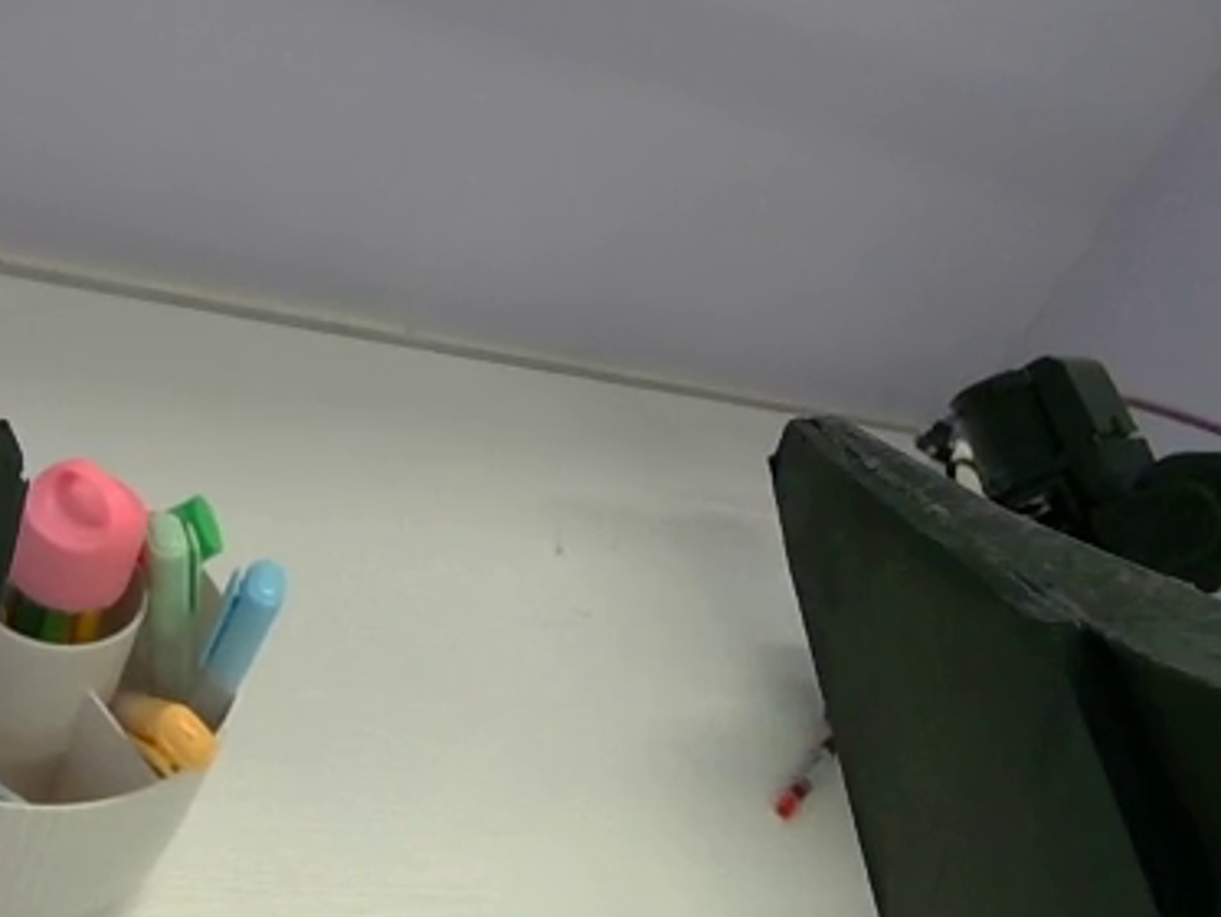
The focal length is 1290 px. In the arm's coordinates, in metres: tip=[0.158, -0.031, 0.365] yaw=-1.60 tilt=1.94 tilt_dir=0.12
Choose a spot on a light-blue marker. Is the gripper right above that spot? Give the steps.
Light-blue marker: at (250, 610)
Spot straight below the gripper: below the image
Offset right in the image ≈ 0.024 m
Offset up in the image ≈ 0.212 m
Image right, in the arm's axes = (cos(yaw), sin(yaw)) = (cos(-1.60), sin(-1.60)) = (-0.029, -1.000)
Image up, in the arm's axes = (-sin(yaw), cos(yaw)) = (1.000, -0.029)
Move = offset right × image right + offset up × image up = 0.024 × (-0.029, -1.000) + 0.212 × (1.000, -0.029) = (0.211, -0.030) m
New position = tip + move = (0.158, -0.031) + (0.211, -0.030) = (0.369, -0.061) m
Length of the move = √(0.211² + (-0.030)²) = 0.213 m
Lined up (within 0.02 m)? 0.213 ≥ 0.02, so no
